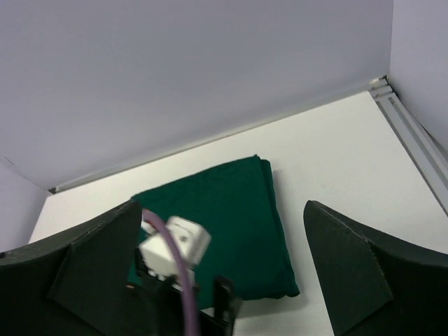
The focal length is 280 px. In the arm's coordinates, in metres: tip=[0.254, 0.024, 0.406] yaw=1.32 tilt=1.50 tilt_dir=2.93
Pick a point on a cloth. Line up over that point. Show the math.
Cloth: pixel (229, 197)
Where the gripper would land: (320, 311)
Offset right in the picture ≈ -0.138 m
Offset up in the picture ≈ 0.217 m
Picture right, in the arm's axes = (cos(yaw), sin(yaw)) = (cos(1.32), sin(1.32)) = (0.248, 0.969)
Picture up, in the arm's axes = (-sin(yaw), cos(yaw)) = (-0.969, 0.248)
Move = offset right · picture right + offset up · picture up = -0.138 · (0.248, 0.969) + 0.217 · (-0.969, 0.248) = (-0.244, -0.080) m
Target = tip + move = (0.254, 0.024) + (-0.244, -0.080) = (0.010, -0.056) m
Distance to move = √((-0.244)² + (-0.080)²) = 0.257 m
Already lined up (within 0.02 m)? 0.257 ≥ 0.02, so no
